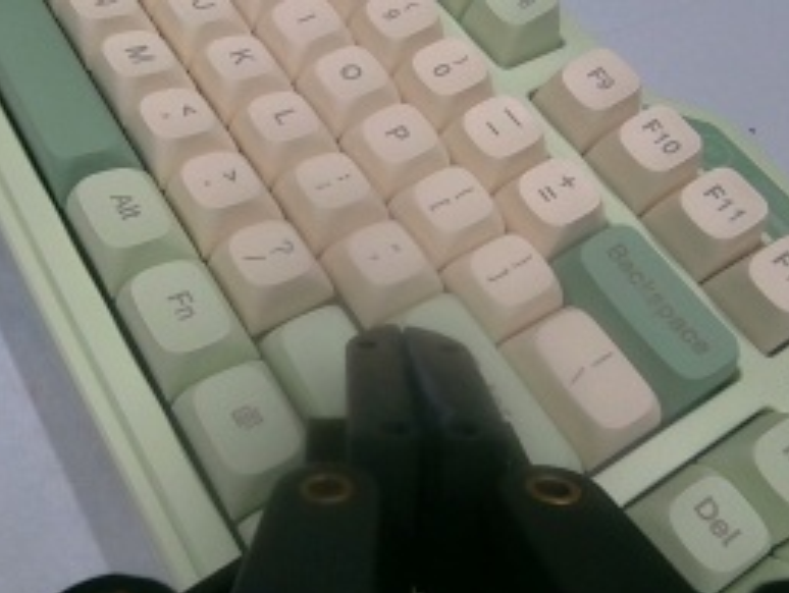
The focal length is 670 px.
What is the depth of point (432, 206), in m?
0.129
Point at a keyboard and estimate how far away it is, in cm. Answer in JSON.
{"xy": [282, 175], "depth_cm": 13.1}
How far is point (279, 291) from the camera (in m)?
0.116
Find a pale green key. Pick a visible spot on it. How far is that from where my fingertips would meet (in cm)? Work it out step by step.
Where the fingertips would meet: pixel (399, 405), depth ≈ 11.2 cm
Pale green key: pixel (175, 310), depth ≈ 11.3 cm
Ahead = object depth - fingertip depth = 11.3 - 11.2 = 0.1 cm
Right of the fingertips ≈ -3.8 cm
Down from the fingertips ≈ -1.6 cm
Distance = sqrt(ahead^2 + right^2 + down^2) = sqrt(0.1^2 + (-3.8)^2 + (-1.6)^2) = 4.1 cm
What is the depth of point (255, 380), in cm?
10.9
